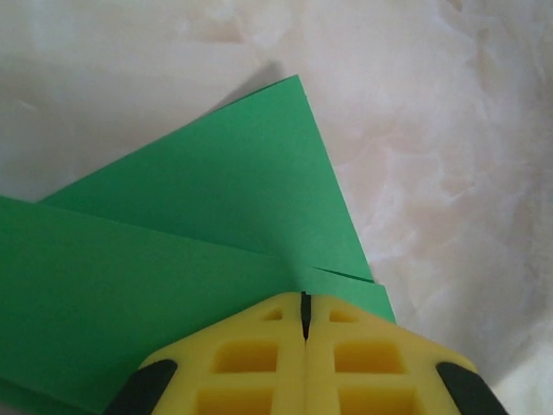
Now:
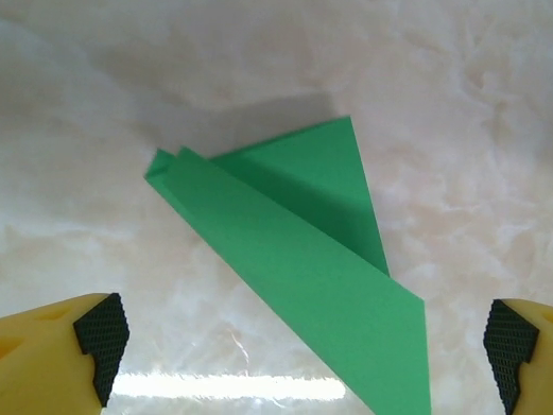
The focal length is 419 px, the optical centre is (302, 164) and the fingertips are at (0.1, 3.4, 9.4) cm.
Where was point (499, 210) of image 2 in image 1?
[498, 181]
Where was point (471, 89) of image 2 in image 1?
[450, 14]
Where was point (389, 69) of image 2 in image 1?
out of view
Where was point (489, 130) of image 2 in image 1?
[476, 72]
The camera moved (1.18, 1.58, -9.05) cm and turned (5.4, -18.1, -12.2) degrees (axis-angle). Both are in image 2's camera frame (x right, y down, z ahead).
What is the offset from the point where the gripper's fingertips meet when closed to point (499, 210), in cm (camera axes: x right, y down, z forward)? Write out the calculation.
In image 1: (498, 181)
Lens distortion: small
With the camera's turn undone = (498, 181) rotated by (-5.4, 18.1, 12.2) degrees = (683, 298)
Disparity in x = 683 − 499 = 184 px
Pixels from centre = 683 − 302 = 381 px
Depth = (focal length × move right − pixels from centre × move ahead) ÷ disparity = (419 × 1.18 − 381 × (-9.05)) ÷ 184 = (494.42 − (-3448.05)) ÷ 184 = 3942.47 ÷ 184 = 21.4 cm
Right of the camera = (x − centre x) × depth ÷ focal length = (499 − 302) × 21.4 ÷ 419 = 10.1 cm
Down from the camera = (y − centre y) × depth ÷ focal length = (210 − 164) × 21.4 ÷ 419 = 2.3 cm
Offset = (right, down, depth) − fingertips = (10.1, 2.3, 21.4) − (0.1, 3.4, 9.4) = (10.0, -1.1, 12.0) cm
Is that point where the fingertips would close? no
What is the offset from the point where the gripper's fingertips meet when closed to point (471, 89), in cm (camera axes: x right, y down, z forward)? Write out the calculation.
In image 1: (450, 14)
Lens distortion: small
With the camera's turn undone = (450, 14) rotated by (-5.4, 18.1, 12.2) degrees = (648, 88)
Disparity in x = 648 − 471 = 177 px
Pixels from centre = 648 − 302 = 346 px
Depth = (focal length × move right − pixels from centre × move ahead) ÷ disparity = (419 × 1.18 − 346 × (-9.05)) ÷ 177 = (494.42 − (-3131.3)) ÷ 177 = 3625.72 ÷ 177 = 20.5 cm
Right of the camera = (x − centre x) × depth ÷ focal length = (471 − 302) × 20.5 ÷ 419 = 8.3 cm
Down from the camera = (y − centre y) × depth ÷ focal length = (89 − 164) × 20.5 ÷ 419 = -3.7 cm
Offset = (right, down, depth) − fingertips = (8.3, -3.7, 20.5) − (0.1, 3.4, 9.4) = (8.2, -7.1, 11.1) cm
Is that point where the fingertips would close? no
